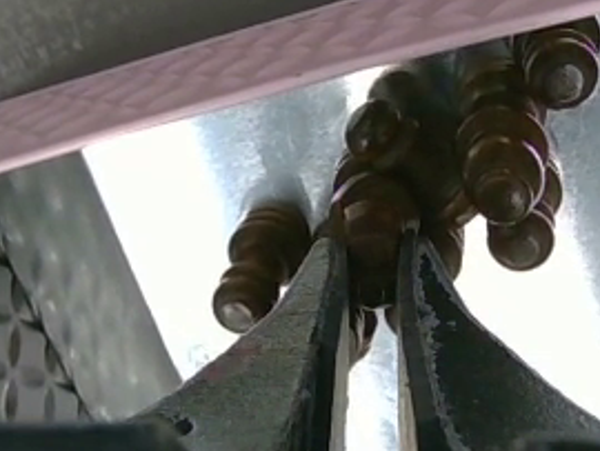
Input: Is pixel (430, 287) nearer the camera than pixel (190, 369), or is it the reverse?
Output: Of pixel (430, 287) and pixel (190, 369), nearest the camera position is pixel (430, 287).
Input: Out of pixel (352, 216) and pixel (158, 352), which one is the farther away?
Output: Comparing how far pixel (352, 216) and pixel (158, 352) are from the camera, the farther is pixel (158, 352).
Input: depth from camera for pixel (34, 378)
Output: Pixel (34, 378) has a depth from the camera of 8.1 inches.
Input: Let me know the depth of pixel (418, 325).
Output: Looking through the camera, pixel (418, 325) is about 4.1 inches away.
